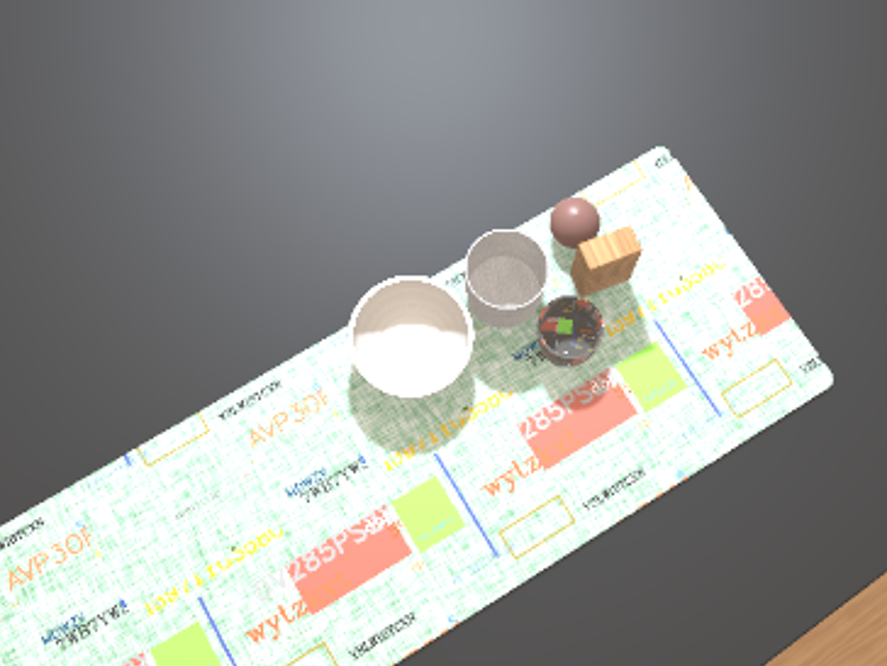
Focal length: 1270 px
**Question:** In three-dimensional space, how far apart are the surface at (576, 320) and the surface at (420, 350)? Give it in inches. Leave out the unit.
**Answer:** 4.8

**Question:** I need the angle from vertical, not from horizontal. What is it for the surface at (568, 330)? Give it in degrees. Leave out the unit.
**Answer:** 90

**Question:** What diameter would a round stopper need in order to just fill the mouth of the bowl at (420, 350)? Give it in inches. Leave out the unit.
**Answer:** 3.4

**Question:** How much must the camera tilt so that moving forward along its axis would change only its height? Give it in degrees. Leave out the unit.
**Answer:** 15

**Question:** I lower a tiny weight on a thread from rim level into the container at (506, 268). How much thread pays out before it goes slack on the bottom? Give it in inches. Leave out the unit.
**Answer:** 2.1

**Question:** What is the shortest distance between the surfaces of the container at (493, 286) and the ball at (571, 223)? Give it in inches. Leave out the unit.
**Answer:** 1.0

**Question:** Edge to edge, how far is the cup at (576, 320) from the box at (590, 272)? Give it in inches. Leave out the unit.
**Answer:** 0.4

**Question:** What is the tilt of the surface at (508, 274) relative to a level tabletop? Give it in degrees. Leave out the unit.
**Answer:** 0

